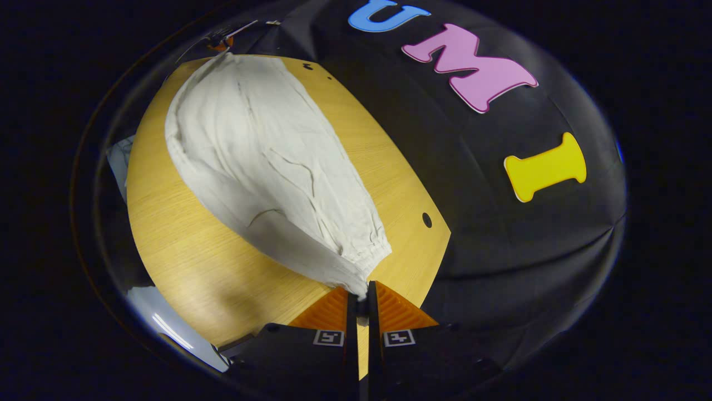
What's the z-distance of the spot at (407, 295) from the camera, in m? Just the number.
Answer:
0.333
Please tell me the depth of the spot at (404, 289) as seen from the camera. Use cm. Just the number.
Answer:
33.5
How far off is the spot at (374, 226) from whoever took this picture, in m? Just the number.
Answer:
0.343
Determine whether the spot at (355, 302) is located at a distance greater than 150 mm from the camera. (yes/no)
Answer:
no
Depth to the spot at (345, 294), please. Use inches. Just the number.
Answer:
4.5
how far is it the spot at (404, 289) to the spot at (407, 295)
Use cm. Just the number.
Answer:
1.9
